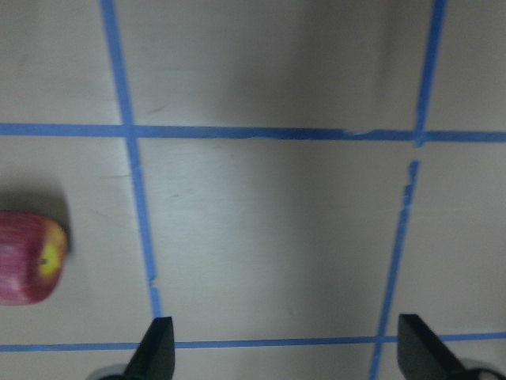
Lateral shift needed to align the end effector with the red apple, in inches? Left: 7.6 inches
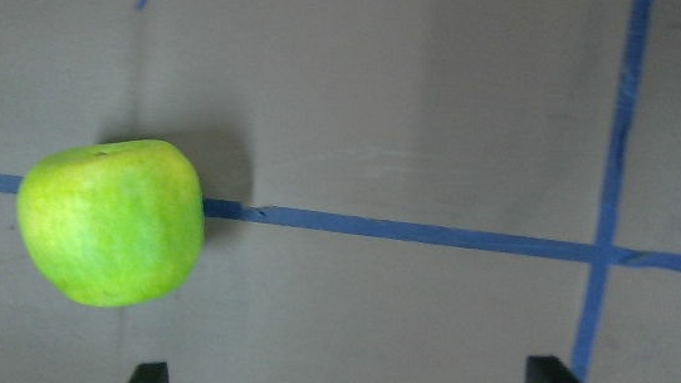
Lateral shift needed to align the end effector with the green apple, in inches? Left: 3.7 inches
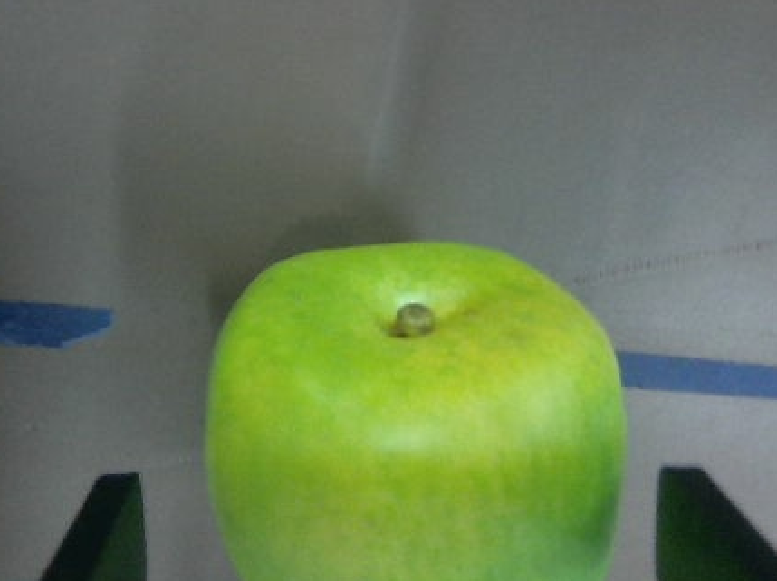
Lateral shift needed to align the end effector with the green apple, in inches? Right: 0.1 inches
